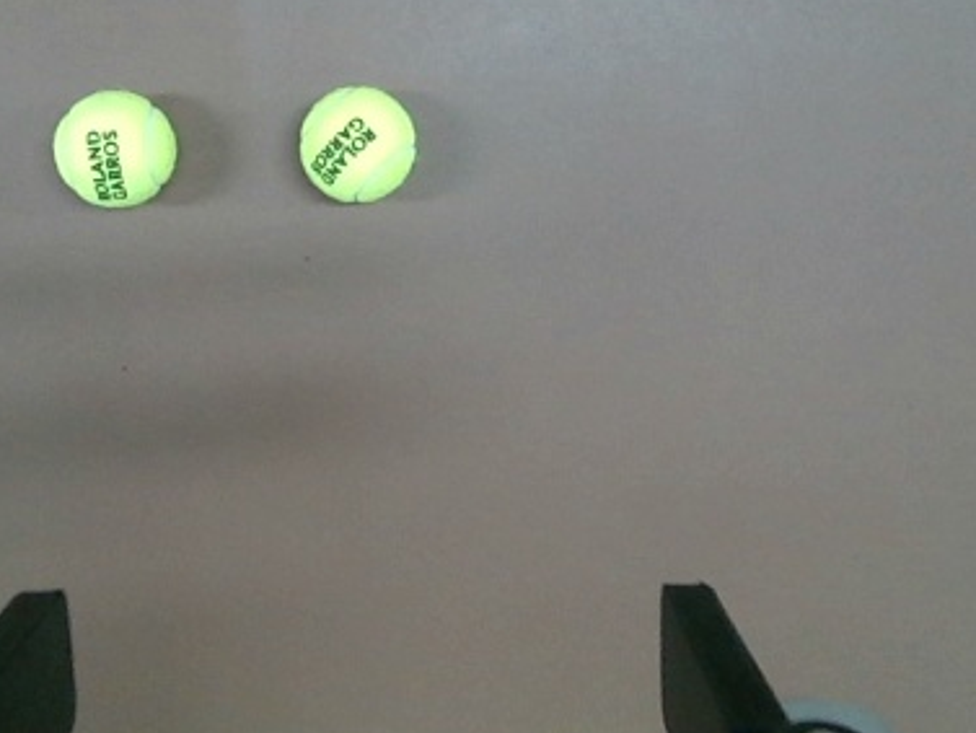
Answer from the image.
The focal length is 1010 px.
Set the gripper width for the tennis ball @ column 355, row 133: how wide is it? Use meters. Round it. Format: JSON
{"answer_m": 0.07}
